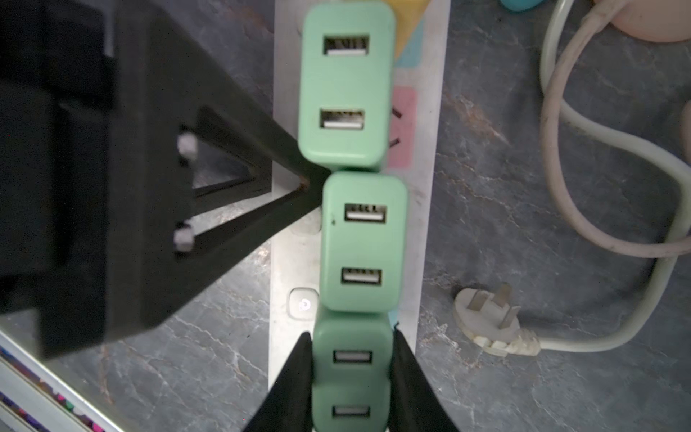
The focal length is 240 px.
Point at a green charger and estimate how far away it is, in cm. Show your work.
Position in the image: (349, 30)
Endpoints: (301, 82), (391, 86)
Size in pixels = √((391 - 301)² + (86 - 82)²) = 90 px
Physical size ≈ 2.6 cm
Distance = focal length × physical size / size in pixels = 240 × 2.6 / 90 = 6.9 cm
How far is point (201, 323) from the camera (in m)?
0.160
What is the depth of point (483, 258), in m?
0.151
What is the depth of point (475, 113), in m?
0.140
